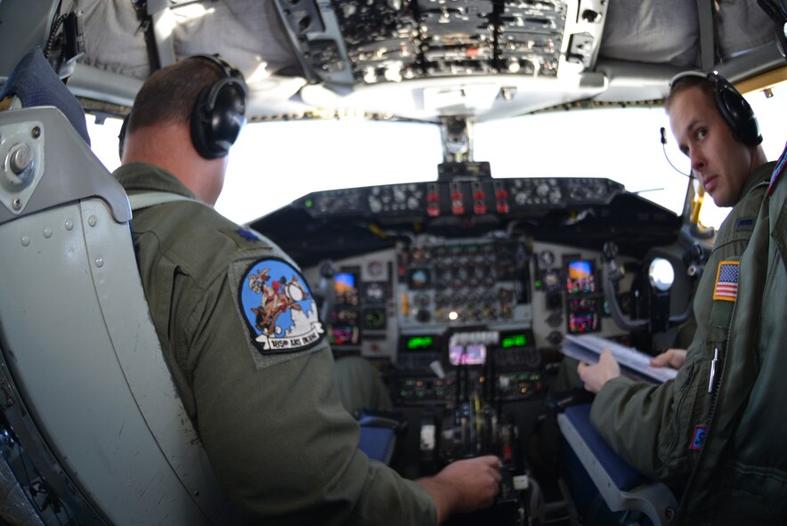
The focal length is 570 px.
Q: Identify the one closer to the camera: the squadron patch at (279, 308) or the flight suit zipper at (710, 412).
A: The squadron patch.
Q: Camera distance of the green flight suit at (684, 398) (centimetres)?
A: 81.2 cm.
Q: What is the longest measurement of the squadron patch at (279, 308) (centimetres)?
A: 11.0 cm.
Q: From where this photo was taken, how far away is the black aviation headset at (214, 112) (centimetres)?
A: 74.1 cm.
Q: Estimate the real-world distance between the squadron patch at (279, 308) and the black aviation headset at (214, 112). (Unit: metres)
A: 0.292 m.
